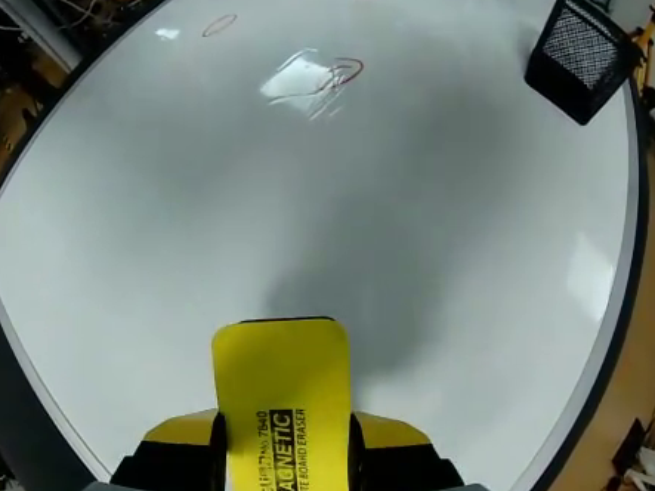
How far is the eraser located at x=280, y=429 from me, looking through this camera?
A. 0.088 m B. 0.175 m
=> A.
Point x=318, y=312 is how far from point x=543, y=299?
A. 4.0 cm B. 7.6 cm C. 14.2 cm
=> C.
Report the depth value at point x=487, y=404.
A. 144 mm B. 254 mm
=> A.
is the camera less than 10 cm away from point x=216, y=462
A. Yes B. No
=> A.
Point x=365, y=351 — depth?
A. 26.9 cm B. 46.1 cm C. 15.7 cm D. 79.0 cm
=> C.
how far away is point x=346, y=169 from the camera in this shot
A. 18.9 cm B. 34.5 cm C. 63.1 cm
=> A.
